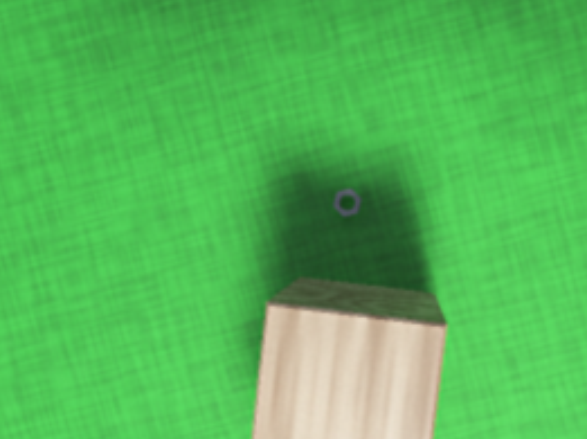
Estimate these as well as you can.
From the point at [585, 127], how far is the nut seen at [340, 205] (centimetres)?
10.0
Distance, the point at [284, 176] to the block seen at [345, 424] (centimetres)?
11.2
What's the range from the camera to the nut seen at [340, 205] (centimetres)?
29.5
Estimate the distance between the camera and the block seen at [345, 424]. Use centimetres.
21.9
